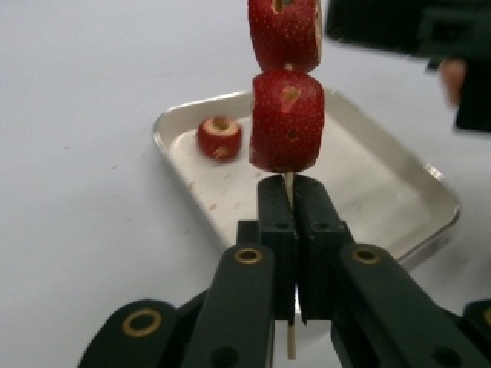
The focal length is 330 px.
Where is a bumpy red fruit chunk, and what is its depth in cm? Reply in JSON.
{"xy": [287, 92], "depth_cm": 7.8}
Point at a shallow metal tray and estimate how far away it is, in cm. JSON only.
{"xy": [396, 204], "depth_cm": 21.1}
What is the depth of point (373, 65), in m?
0.355
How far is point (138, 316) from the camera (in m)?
0.057
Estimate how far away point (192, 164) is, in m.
0.202
